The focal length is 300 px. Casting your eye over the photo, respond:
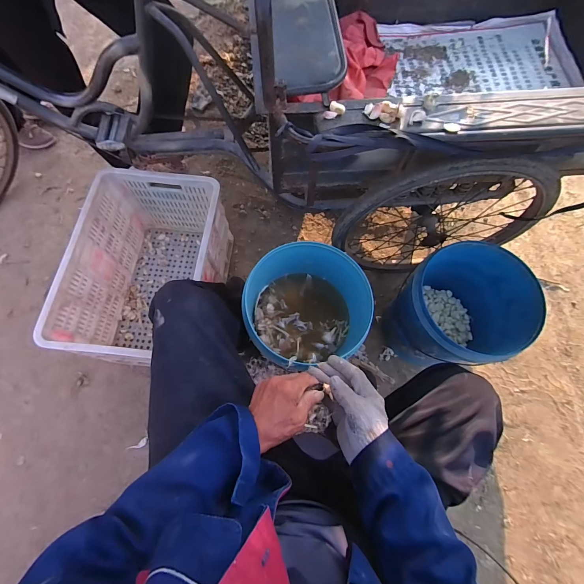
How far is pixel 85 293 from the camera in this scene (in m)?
0.832

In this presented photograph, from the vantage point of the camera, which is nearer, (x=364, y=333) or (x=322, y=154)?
(x=322, y=154)

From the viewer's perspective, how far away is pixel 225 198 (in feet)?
3.846

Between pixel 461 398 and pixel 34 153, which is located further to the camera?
pixel 34 153

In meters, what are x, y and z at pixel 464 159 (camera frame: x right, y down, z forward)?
(0.336, -0.259, 0.584)

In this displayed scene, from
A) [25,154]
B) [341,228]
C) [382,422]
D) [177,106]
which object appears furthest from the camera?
[25,154]

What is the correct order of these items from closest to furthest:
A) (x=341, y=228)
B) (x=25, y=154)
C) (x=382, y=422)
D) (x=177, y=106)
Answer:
(x=382, y=422) → (x=341, y=228) → (x=177, y=106) → (x=25, y=154)

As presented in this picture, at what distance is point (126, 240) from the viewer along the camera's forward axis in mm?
1012

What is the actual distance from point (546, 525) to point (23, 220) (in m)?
2.039

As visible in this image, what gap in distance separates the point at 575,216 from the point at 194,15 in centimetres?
191.4

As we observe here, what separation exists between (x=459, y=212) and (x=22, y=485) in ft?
5.390

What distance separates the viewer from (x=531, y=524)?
0.888 m

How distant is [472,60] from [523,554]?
144.0 centimetres

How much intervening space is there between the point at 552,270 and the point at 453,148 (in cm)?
80.6

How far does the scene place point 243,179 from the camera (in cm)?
117.8

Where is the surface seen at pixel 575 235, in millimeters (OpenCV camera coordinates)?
(993, -198, 1049)

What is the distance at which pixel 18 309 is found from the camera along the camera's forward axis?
3.382 ft

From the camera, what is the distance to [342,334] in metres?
0.831

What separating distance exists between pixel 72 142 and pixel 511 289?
67.04 inches

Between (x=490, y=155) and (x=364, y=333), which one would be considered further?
(x=364, y=333)

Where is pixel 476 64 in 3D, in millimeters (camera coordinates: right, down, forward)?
(527, -650, 856)

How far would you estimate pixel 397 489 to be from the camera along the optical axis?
37.0 centimetres

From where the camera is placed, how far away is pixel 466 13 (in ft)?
2.869
